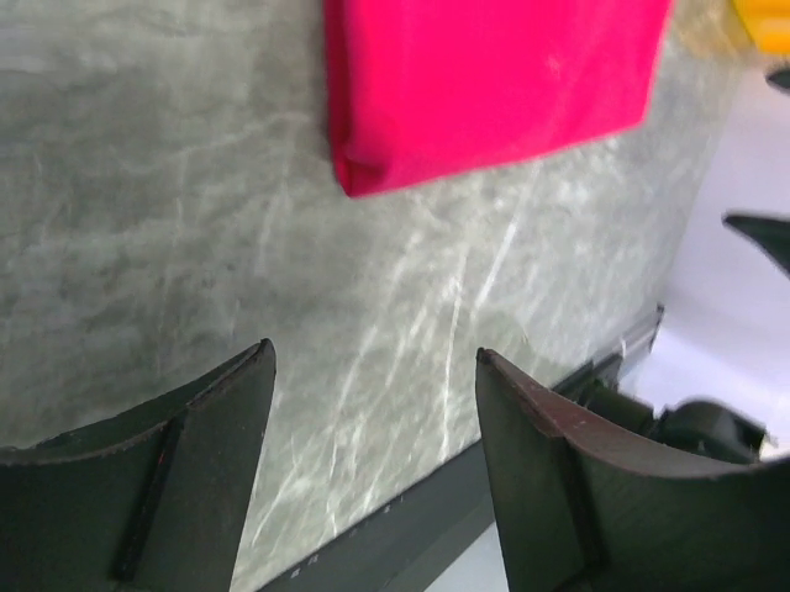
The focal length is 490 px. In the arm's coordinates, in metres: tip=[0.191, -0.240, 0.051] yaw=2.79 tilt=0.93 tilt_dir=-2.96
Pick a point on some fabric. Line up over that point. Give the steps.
Fabric: pixel (446, 86)
Spot straight below the gripper: (293, 315)
Offset right in the image ≈ 0.048 m
Offset up in the image ≈ 0.074 m
Image right, in the arm's axes = (cos(yaw), sin(yaw)) = (cos(2.79), sin(2.79)) = (-0.939, 0.344)
Image up, in the arm's axes = (-sin(yaw), cos(yaw)) = (-0.344, -0.939)
Move = offset right × image right + offset up × image up = 0.048 × (-0.939, 0.344) + 0.074 × (-0.344, -0.939) = (-0.071, -0.053) m
Target = tip + move = (0.191, -0.240) + (-0.071, -0.053) = (0.120, -0.293) m
Distance to move = √((-0.071)² + (-0.053)²) = 0.089 m
Lined up before moving (within 0.02 m)? 0.089 ≥ 0.02, so no
